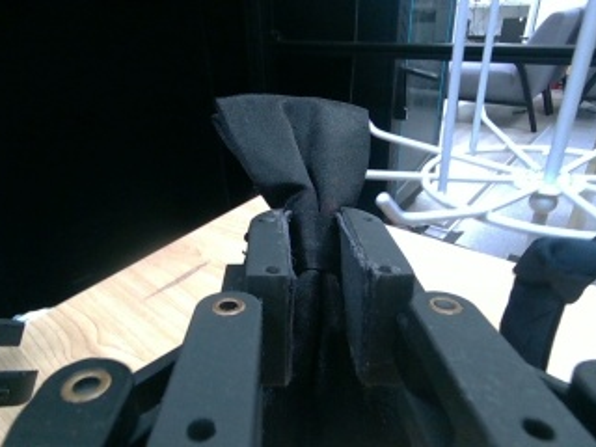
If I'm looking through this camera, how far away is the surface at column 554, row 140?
I'd say 0.164 m.
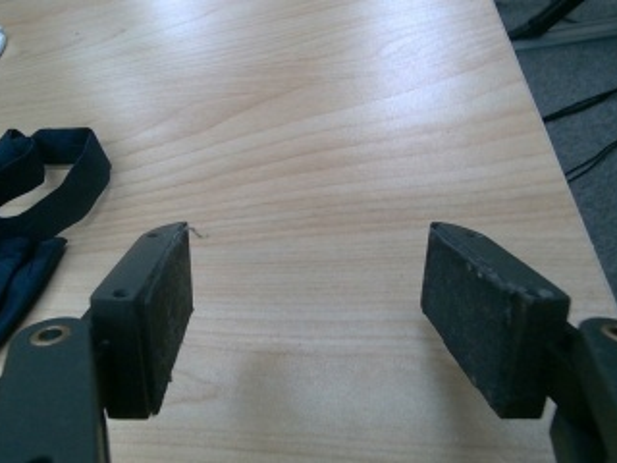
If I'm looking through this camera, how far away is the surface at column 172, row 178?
I'd say 0.172 m.
